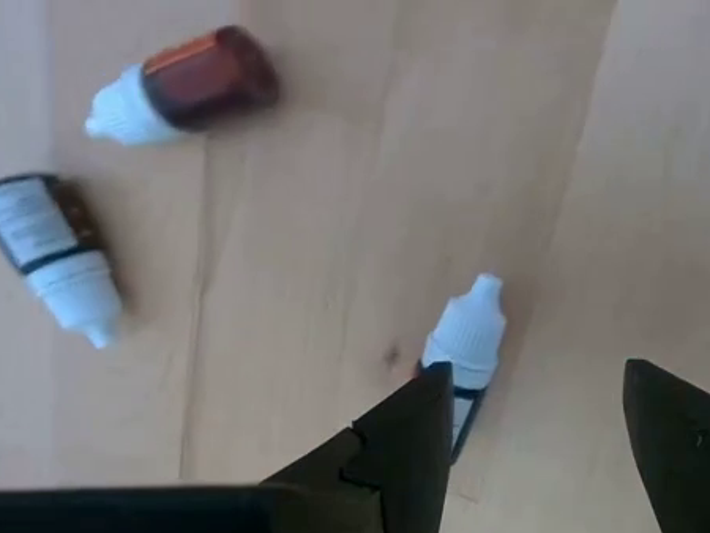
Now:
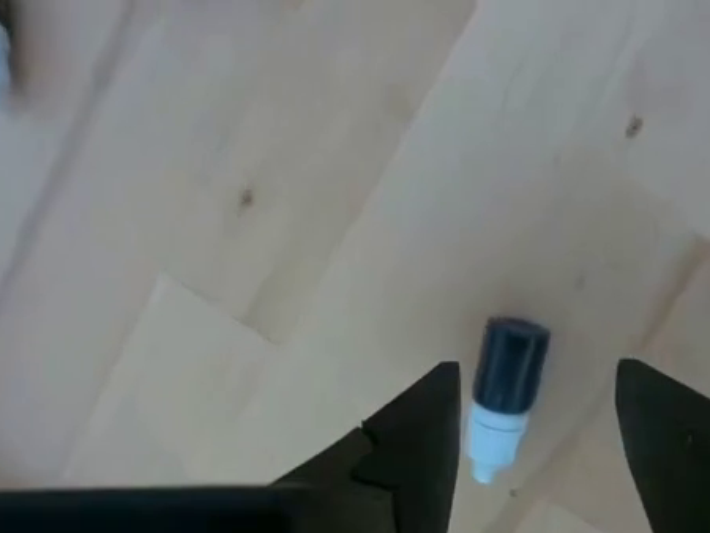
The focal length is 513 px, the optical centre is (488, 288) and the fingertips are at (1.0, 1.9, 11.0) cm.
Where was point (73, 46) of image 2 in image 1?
[167, 251]
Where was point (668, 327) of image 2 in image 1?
out of view
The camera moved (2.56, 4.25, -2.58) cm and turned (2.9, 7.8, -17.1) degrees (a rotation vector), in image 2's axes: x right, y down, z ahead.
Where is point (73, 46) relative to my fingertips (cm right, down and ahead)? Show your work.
Match in image 1: (167, 251)
Lens distortion: small
Without the rotation = (167, 251) rotated by (-2.9, -7.8, 17.1) degrees = (89, 162)
Disparity in y = 162 − 46 = 116 px
Pixels from centre = 162 − 288 = -126 px
Depth = (focal length × move down − pixels from centre × move ahead) / disparity = (513 × 4.25 − (-126) × (-2.58)) / 116 = (2180.25 − 325.08) / 116 = 1855.17 / 116 = 16.0 cm
Right of the camera ≈ -13.1 cm
Down from the camera ≈ -7.7 cm
From the fingertips = (right, down, depth) − fingertips = (-13.1, -7.7, 16.0) − (1.0, 1.9, 11.0) = (-14.1, -9.6, 5.0) cm
Would closing now pinch that exact spot? no
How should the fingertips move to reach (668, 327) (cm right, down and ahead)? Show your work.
Match in image 1: out of view, so can't triangulate
Estimated depth ≈ 15.1 cm
Right of the camera = (x − centre x) × depth / focal length = (668 − 488) × 15.1 / 513 = 5.3 cm
Down from the camera = (y − centre y) × depth / focal length = (327 − 288) × 15.1 / 513 = 1.1 cm
From the fingertips = (right, down, depth) − fingertips = (5.3, 1.1, 15.1) − (1.0, 1.9, 11.0) = (4.3, -0.8, 4.1) cm
Would closing now pinch that exact spot? no
